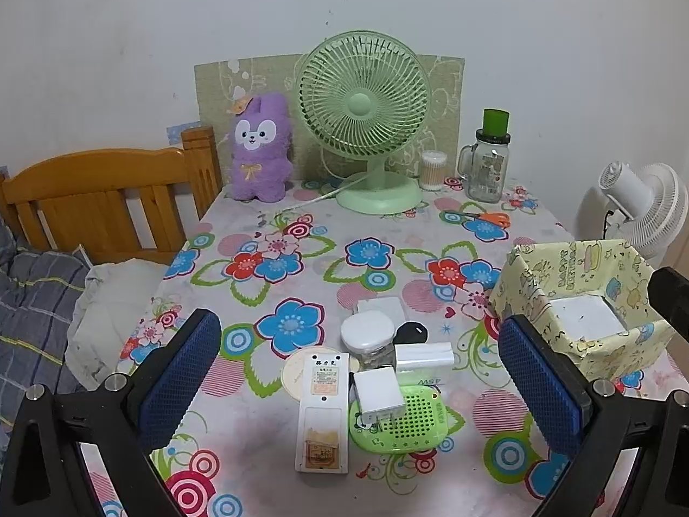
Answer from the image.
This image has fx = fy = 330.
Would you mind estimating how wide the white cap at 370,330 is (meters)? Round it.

0.05

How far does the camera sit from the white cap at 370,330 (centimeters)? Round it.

32

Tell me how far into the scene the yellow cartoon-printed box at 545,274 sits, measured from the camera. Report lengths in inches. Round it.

14

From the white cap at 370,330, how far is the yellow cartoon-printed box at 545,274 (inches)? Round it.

9

